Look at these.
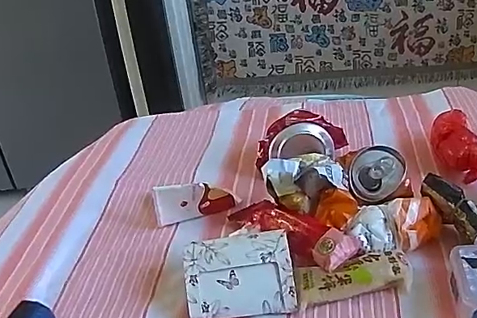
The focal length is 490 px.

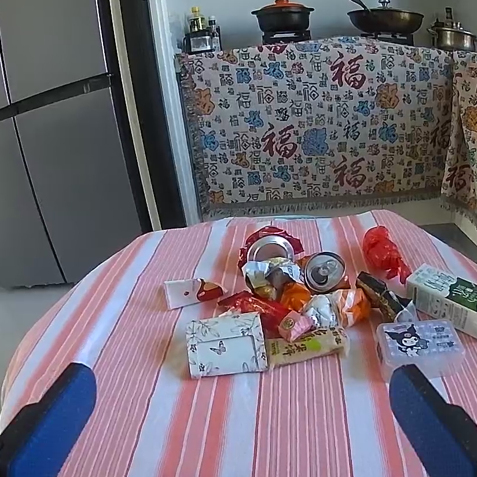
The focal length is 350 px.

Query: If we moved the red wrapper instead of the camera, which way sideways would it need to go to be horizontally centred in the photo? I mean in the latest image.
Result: left
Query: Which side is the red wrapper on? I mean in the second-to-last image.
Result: right
